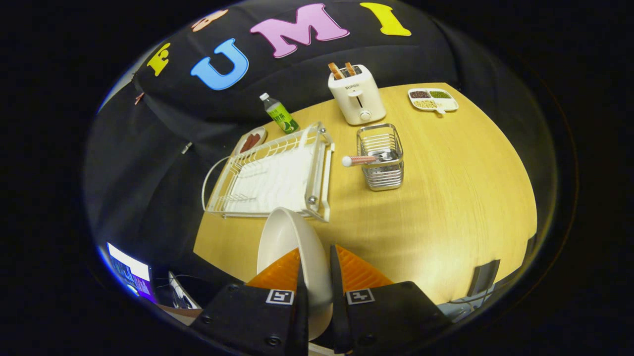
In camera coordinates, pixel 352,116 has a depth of 0.408 meters.
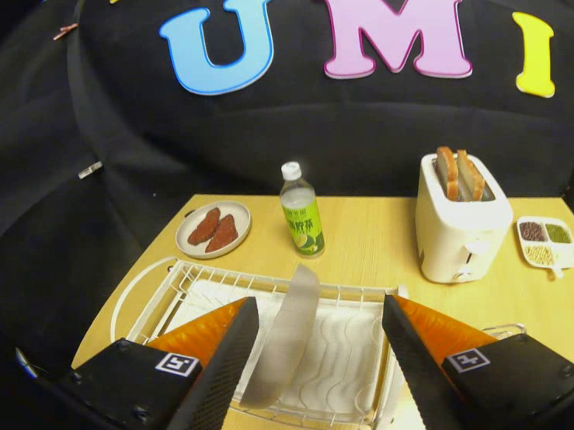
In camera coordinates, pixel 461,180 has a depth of 0.337 meters.
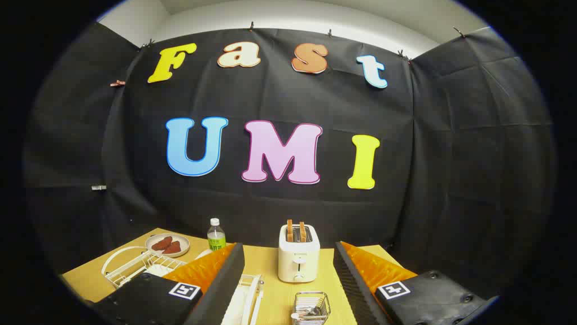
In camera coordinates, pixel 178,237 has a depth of 0.637 meters.
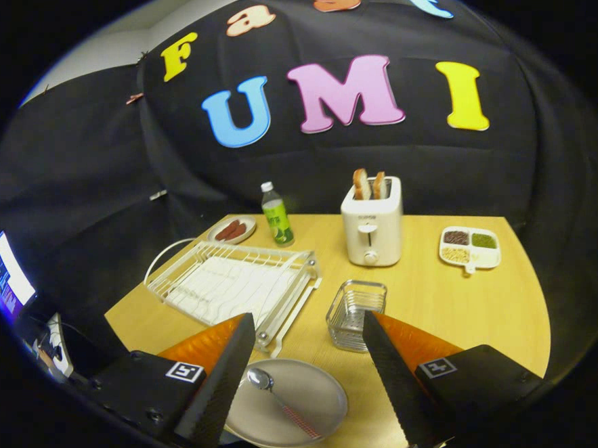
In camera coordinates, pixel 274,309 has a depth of 0.337 meters.
